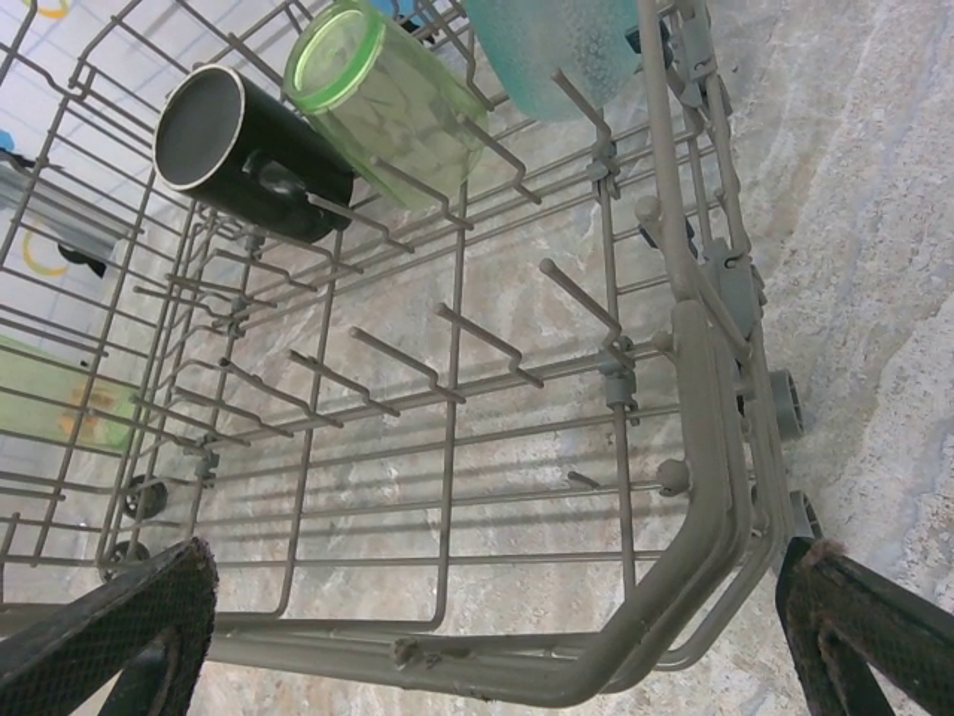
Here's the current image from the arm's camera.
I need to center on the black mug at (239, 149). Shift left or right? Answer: Left.
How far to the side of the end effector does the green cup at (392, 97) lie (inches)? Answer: Left 2.1 inches.
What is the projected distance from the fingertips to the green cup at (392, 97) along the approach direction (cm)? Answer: 26.1 centimeters.
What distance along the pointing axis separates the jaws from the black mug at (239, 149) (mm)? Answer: 283 millimeters.
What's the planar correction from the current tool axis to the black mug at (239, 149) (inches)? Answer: Left 5.8 inches, then up 1.4 inches.
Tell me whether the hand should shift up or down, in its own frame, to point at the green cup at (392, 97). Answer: Up.
